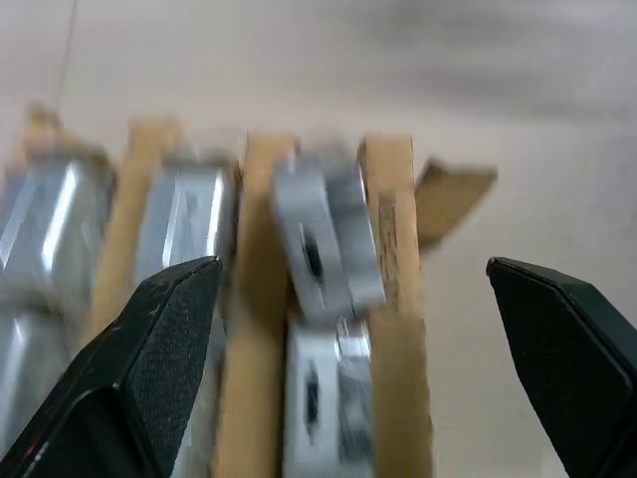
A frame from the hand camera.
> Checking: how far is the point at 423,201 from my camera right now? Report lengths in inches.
5.7 in, roughly.
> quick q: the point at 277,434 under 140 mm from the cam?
Yes
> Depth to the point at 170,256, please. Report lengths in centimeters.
I'd estimate 11.4 cm.
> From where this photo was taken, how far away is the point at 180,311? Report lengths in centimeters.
That's 7.5 cm.
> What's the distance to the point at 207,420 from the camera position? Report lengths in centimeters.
Roughly 10.1 cm from the viewpoint.
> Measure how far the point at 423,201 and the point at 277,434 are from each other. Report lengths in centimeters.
My estimate is 9.3 cm.
